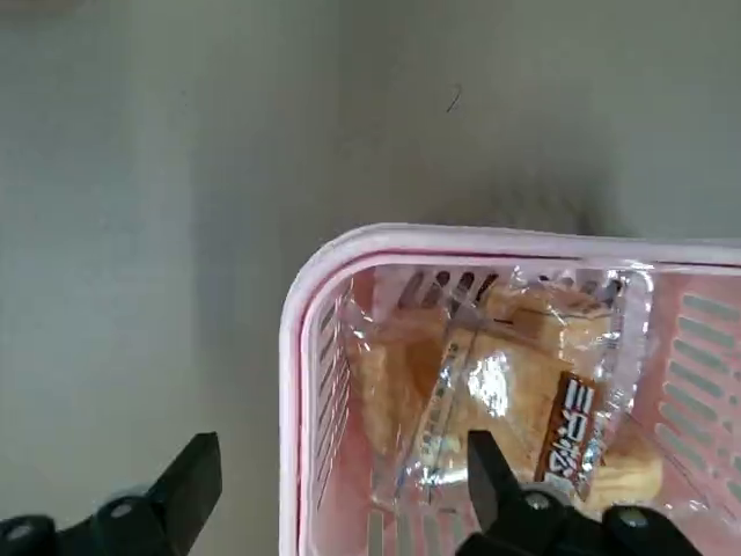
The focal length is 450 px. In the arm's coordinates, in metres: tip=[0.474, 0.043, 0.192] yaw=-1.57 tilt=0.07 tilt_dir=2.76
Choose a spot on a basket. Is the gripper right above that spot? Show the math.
Basket: at (690, 385)
Going straight down, the gripper lands at: (364, 329)
Offset right in the picture ≈ 0.215 m
Offset up in the picture ≈ -0.041 m
Picture right, in the arm's axes = (cos(yaw), sin(yaw)) = (cos(-1.57), sin(-1.57)) = (0.001, -1.000)
Picture up, in the arm's axes = (-sin(yaw), cos(yaw)) = (1.000, 0.001)
Move = offset right · picture right + offset up · picture up = 0.215 · (0.001, -1.000) + (-0.041) · (1.000, 0.001) = (-0.041, -0.215) m
Target = tip + move = (0.474, 0.043) + (-0.041, -0.215) = (0.433, -0.172) m
Length of the move = √((-0.041)² + (-0.215)²) = 0.219 m
Lined up (within 0.02 m)? 0.219 ≥ 0.02, so no
